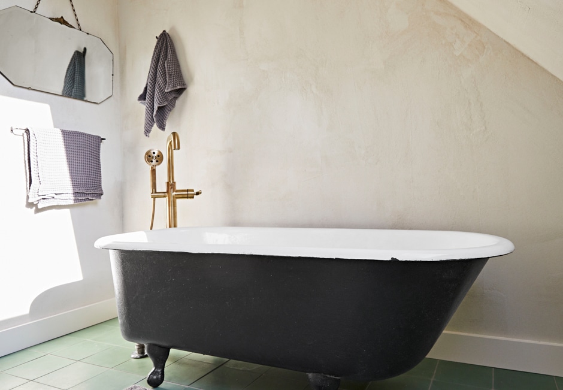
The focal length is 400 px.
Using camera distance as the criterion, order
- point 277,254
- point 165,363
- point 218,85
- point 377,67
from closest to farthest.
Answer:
point 277,254 < point 165,363 < point 377,67 < point 218,85

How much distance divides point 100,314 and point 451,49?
2552 mm

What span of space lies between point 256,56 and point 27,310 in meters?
1.92

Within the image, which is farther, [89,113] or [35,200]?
[89,113]

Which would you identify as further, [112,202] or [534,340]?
[112,202]

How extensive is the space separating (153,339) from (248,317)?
474mm

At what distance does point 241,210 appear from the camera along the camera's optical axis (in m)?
2.42

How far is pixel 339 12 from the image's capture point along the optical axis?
2160mm

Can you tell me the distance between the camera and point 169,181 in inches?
91.6

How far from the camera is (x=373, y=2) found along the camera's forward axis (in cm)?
207

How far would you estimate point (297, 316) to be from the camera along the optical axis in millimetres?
1327

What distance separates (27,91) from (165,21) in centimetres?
97

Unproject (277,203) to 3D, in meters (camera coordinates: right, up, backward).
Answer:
(-0.02, -0.05, -2.32)

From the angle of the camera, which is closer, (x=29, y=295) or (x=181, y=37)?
(x=29, y=295)

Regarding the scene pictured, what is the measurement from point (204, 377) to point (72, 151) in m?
1.54

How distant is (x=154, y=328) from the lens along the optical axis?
159 centimetres

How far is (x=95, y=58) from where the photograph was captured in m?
2.68

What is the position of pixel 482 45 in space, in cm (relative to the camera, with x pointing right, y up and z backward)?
(91, 68, -184)

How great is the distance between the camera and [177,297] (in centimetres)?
151

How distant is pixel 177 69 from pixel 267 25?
0.64m

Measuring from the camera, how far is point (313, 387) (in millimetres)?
1355

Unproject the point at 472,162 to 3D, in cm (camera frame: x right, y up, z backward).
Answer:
(88, 15, -186)

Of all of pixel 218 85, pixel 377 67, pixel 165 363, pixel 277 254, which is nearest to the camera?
pixel 277 254
